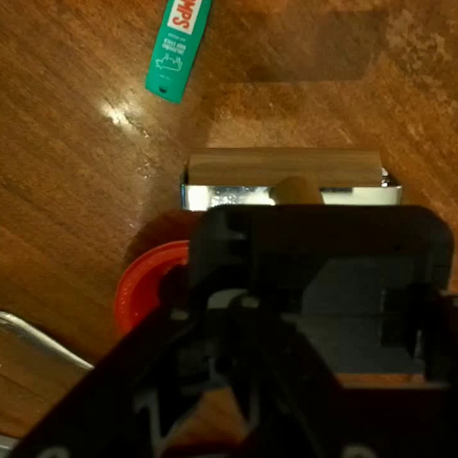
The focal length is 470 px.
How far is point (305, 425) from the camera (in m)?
0.07
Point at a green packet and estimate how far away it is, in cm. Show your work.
Location: (167, 78)
Edge pixels: (156, 39), (196, 52)
Span in the image = √((196 − 156)² + (52 − 39)²) = 42 px
Actual span ≈ 3.3 cm
Depth = focal length × actual span ÷ span in the image = 470 × 3.3 ÷ 42 = 36.9 cm
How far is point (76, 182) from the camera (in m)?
0.44
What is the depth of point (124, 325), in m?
0.46
